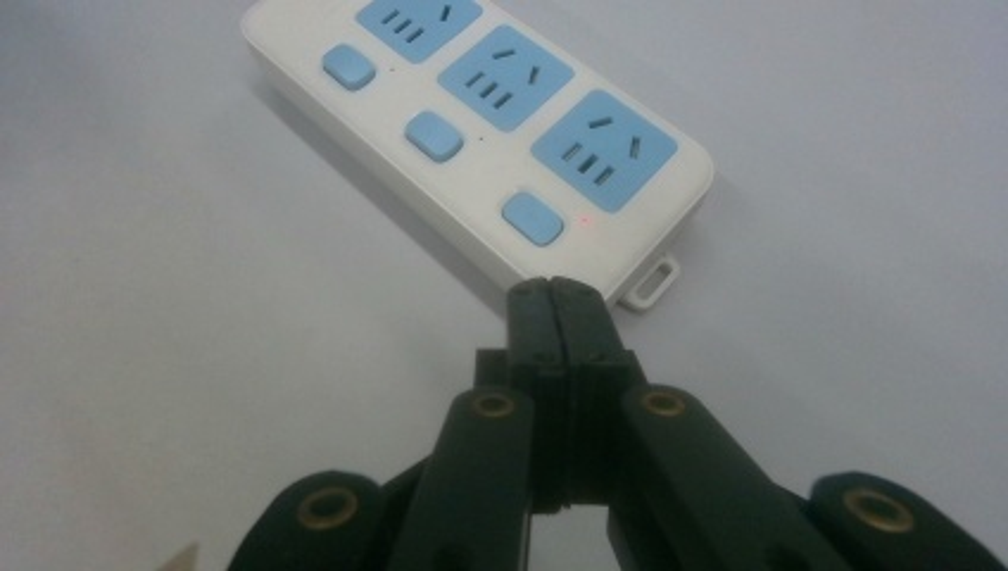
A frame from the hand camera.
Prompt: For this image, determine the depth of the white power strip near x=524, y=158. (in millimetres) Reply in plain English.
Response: Depth: 160 mm.

